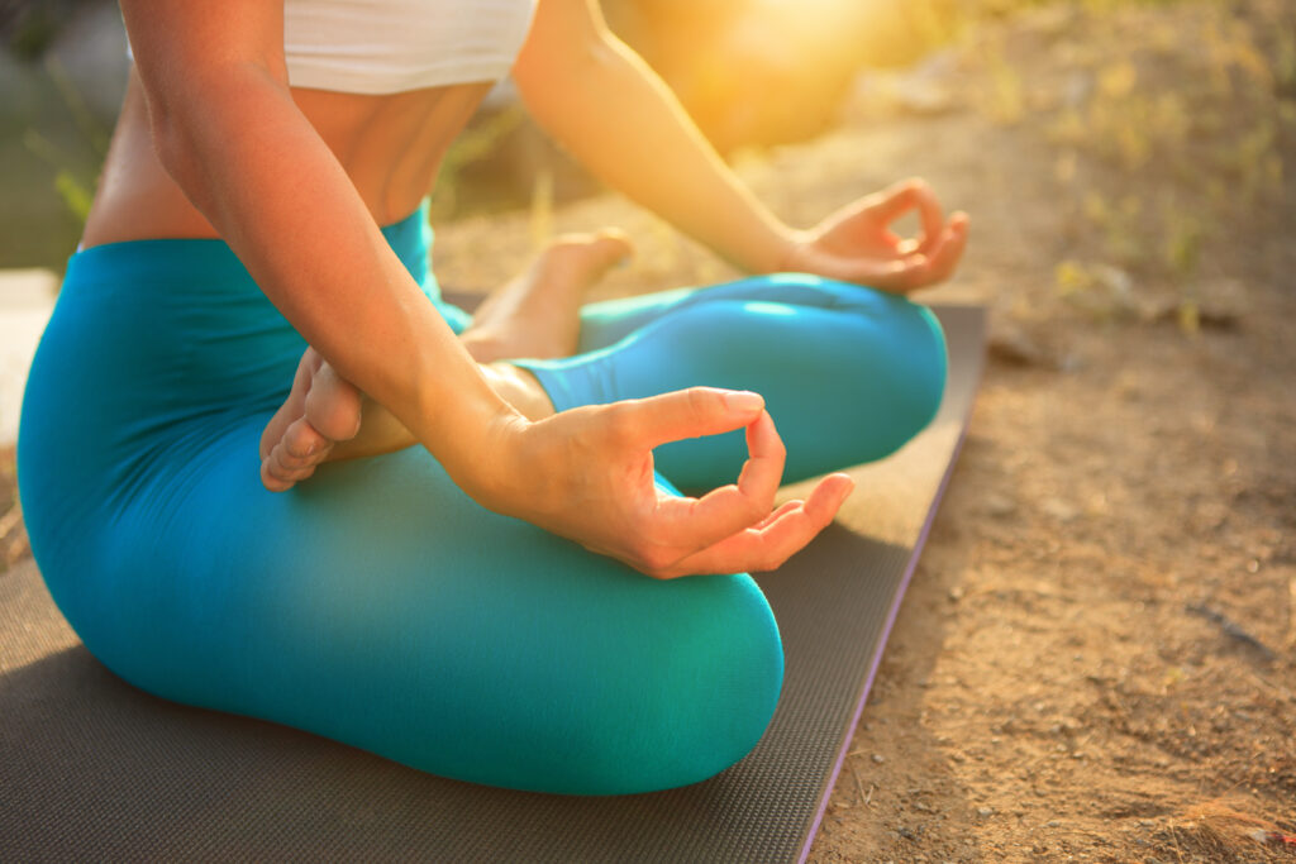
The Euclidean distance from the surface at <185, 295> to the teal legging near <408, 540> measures 25.5 cm.
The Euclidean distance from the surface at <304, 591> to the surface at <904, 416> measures 55.0 cm.
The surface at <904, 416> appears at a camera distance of 116.7 cm.
